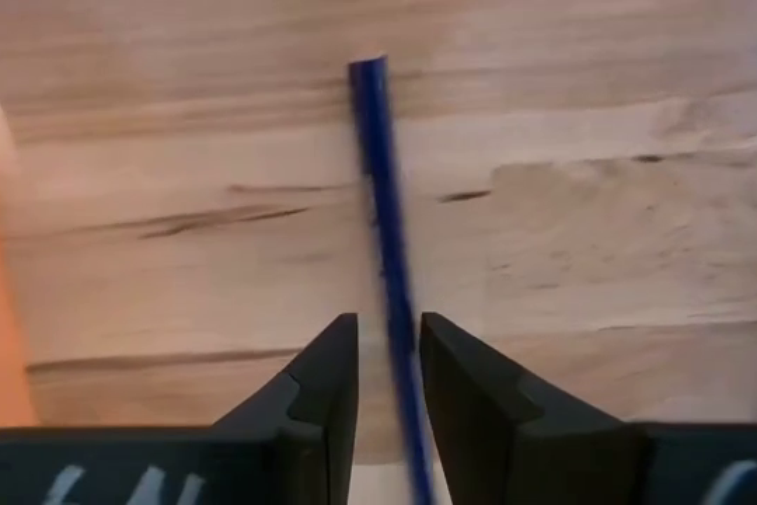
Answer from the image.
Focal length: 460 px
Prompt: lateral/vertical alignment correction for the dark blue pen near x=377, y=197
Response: left 5 millimeters, up 32 millimeters

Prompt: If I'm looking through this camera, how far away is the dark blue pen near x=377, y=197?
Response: 100 millimeters

